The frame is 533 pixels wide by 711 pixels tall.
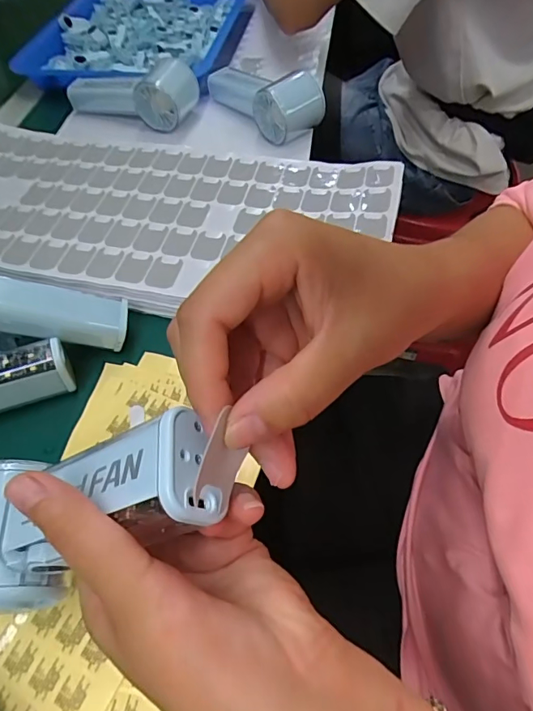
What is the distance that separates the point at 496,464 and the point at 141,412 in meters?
0.219

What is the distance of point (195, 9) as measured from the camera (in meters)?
0.716

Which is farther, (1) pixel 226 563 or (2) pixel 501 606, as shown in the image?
(2) pixel 501 606

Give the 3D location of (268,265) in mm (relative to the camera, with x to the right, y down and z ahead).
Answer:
(1, -30, 155)

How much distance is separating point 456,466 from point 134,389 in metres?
0.239

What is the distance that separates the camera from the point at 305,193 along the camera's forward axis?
42.2 cm

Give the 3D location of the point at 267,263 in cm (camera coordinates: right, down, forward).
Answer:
(0.0, -3.1, 15.4)

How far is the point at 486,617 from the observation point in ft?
0.913

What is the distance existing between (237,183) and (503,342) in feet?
1.018

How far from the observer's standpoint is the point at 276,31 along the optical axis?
62.0cm

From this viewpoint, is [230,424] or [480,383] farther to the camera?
[480,383]

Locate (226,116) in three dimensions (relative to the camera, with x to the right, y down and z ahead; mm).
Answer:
(-47, -282, 544)

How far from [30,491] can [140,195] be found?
13.71 inches

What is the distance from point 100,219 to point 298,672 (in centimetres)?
38.9

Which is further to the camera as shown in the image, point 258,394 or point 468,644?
point 468,644

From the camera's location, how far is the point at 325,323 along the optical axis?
0.537 feet

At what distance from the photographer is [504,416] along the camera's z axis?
204mm

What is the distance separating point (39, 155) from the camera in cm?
48.7

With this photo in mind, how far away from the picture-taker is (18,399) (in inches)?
12.65

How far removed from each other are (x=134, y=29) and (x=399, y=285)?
0.729 metres

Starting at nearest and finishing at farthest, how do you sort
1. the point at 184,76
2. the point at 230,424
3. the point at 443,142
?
the point at 230,424 < the point at 184,76 < the point at 443,142

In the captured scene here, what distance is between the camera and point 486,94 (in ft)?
2.060

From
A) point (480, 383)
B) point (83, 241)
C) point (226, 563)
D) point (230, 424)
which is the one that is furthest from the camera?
point (83, 241)
